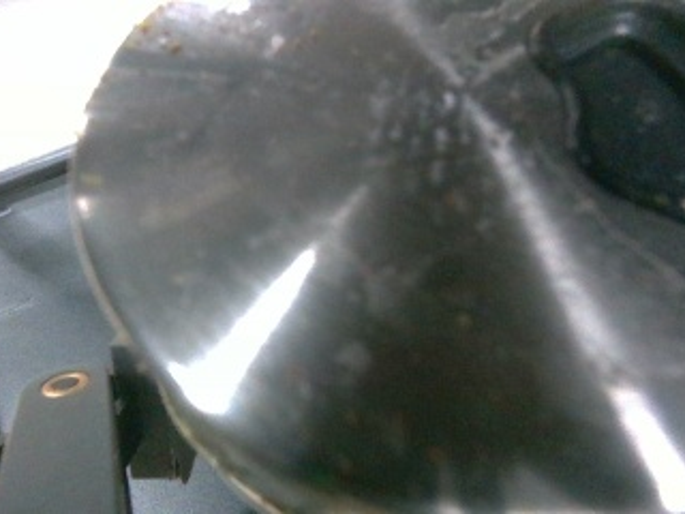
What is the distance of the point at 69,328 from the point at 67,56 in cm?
15.5

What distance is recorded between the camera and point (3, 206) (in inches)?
6.20

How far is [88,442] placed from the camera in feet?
0.20

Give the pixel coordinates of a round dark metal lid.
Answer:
[386,279]

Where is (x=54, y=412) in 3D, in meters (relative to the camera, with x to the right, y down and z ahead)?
(-0.044, 0.023, 0.068)

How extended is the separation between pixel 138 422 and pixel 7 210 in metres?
0.12

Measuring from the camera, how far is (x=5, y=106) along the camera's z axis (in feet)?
0.66

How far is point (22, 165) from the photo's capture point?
0.16 metres

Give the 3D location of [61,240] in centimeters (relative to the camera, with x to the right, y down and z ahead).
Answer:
(-9.5, -0.5, 15.2)

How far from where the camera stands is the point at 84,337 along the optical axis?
0.14 metres

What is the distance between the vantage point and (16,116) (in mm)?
198

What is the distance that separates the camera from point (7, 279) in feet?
0.47

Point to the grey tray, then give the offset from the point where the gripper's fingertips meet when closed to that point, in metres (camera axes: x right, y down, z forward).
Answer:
(33, 279), offset (-0.104, 0.000, 0.030)

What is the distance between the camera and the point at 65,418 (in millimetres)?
67

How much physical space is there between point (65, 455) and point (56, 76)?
213 millimetres
